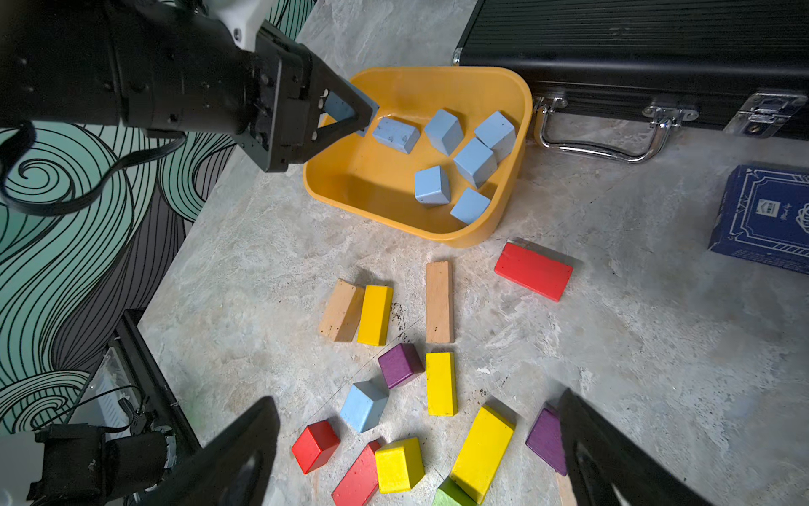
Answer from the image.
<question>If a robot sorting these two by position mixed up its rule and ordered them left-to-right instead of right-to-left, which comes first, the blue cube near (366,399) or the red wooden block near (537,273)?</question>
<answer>The blue cube.</answer>
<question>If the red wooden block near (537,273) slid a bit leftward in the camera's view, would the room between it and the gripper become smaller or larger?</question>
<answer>Smaller.</answer>
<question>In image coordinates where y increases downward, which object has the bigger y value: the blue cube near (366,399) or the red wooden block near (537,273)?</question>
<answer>The blue cube.</answer>
